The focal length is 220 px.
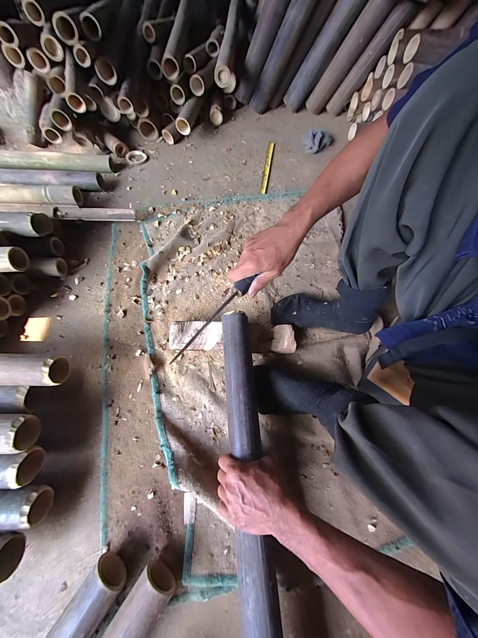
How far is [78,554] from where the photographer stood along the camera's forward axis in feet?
1.356

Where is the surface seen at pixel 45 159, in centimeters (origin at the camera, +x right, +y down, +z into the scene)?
(-65.5, -54.0, 74.8)

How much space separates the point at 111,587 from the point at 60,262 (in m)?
0.706

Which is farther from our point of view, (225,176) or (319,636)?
(225,176)

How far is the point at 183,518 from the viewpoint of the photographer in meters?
0.431

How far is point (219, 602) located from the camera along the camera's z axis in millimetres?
395

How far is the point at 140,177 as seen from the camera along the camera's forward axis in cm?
79.5

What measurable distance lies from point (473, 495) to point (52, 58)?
3.753 ft

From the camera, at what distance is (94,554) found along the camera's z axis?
41.4cm

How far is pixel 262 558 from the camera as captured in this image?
1.126 ft

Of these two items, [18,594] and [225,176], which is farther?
[225,176]

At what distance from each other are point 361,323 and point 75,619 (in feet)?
2.392

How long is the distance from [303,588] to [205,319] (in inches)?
22.01

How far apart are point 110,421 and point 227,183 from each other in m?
0.808

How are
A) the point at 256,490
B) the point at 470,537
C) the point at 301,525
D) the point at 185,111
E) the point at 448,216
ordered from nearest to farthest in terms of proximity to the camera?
the point at 470,537, the point at 448,216, the point at 301,525, the point at 256,490, the point at 185,111

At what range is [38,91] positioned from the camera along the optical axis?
29.86 inches

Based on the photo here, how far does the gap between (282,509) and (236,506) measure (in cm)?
7.7

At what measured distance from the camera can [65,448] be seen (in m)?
0.479

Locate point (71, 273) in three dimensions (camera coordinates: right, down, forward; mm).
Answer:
(-483, -131, 635)

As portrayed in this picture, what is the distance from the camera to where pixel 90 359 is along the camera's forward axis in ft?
1.807

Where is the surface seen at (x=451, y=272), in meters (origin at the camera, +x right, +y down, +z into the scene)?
(0.287, -0.063, 0.298)

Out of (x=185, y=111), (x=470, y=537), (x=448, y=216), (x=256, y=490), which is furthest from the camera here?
(x=185, y=111)

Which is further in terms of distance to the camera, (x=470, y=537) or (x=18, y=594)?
(x=18, y=594)
